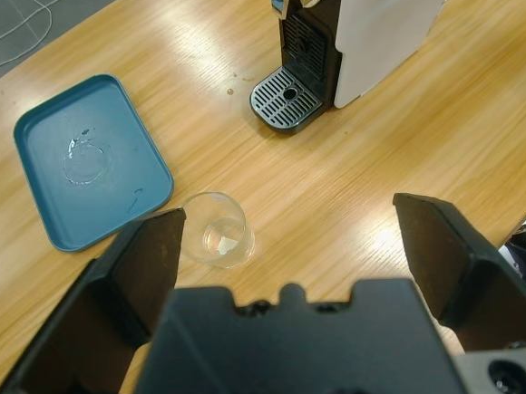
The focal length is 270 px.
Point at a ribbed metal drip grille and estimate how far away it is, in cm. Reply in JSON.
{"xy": [282, 111], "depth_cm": 35.7}
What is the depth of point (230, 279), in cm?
33.1
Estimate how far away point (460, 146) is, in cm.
36.8
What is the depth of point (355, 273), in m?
0.330
